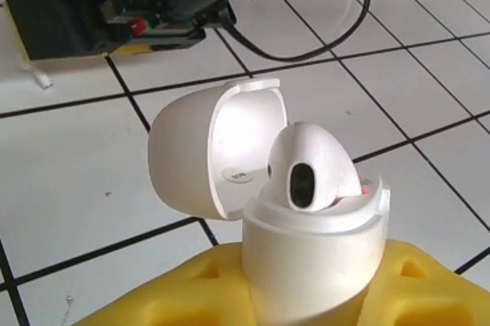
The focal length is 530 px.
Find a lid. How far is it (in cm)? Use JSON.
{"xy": [204, 168], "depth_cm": 7.5}
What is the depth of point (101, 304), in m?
0.245
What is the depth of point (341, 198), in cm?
8.0
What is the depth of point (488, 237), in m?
0.379
